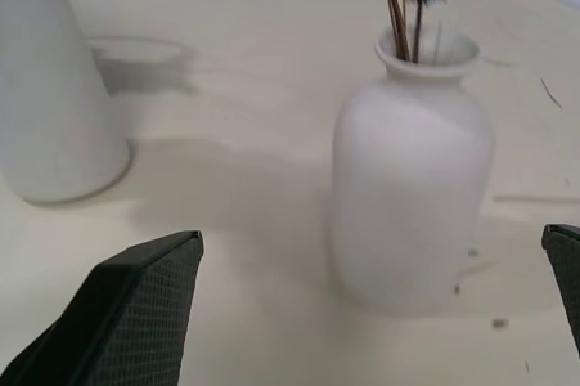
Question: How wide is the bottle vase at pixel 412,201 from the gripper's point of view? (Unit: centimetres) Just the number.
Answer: 7.5

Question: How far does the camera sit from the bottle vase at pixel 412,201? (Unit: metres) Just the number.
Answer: 0.231

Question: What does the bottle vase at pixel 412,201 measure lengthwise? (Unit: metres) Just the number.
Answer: 0.138

